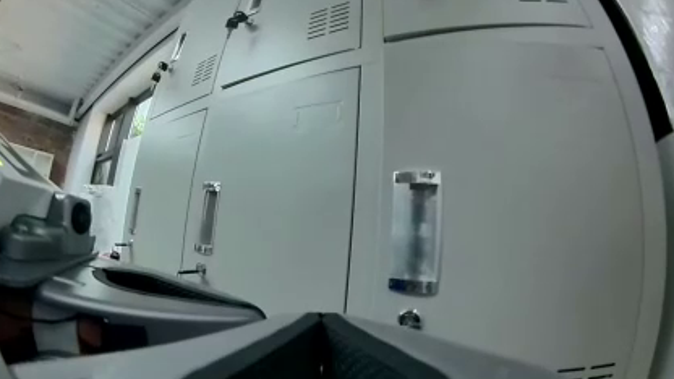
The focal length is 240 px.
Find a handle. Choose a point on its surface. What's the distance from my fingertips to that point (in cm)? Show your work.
Where the fingertips would meet: pixel (309, 304), depth ≈ 10.7 cm
Handle: pixel (415, 232), depth ≈ 22.1 cm
Ahead = object depth - fingertip depth = 22.1 - 10.7 = 11.4 cm
Right of the fingertips ≈ 9.3 cm
Down from the fingertips ≈ -1.2 cm
Distance = √(ahead² + right² + down²) = √(11.4² + 9.3² + (-1.2)²) = 14.8 cm
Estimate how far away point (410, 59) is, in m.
0.258
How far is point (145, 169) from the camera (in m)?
0.496
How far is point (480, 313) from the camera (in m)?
0.182
